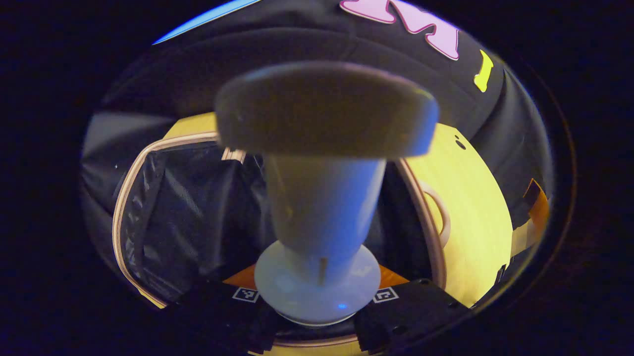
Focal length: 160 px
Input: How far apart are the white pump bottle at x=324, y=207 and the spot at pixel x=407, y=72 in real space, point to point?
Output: 42.2 cm
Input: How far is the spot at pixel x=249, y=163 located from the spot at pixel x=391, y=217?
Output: 22.4 cm
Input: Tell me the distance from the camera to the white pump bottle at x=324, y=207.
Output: 4.6 cm
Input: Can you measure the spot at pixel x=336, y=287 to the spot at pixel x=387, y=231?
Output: 15.9 cm
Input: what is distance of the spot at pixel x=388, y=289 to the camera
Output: 6.5 cm
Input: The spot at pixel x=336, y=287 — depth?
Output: 6.6 cm
